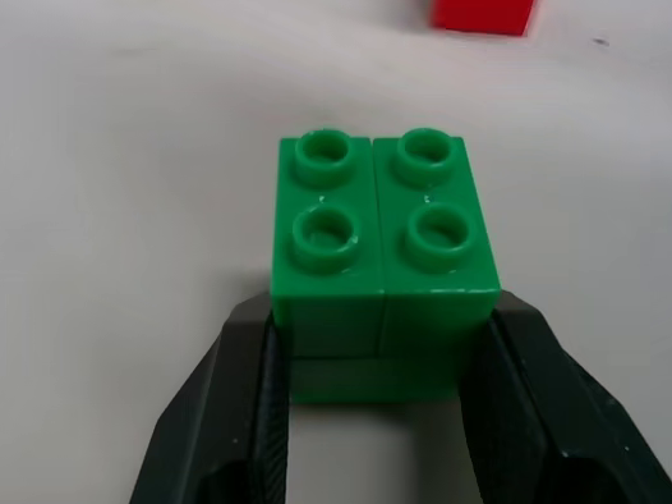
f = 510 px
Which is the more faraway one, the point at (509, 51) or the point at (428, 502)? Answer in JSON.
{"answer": "point at (509, 51)"}
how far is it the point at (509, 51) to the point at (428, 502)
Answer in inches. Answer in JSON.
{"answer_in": 5.8}
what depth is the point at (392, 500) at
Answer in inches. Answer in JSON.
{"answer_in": 3.3}
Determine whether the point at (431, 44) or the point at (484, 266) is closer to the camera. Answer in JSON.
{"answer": "point at (484, 266)"}
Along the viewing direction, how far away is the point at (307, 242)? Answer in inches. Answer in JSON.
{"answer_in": 3.1}
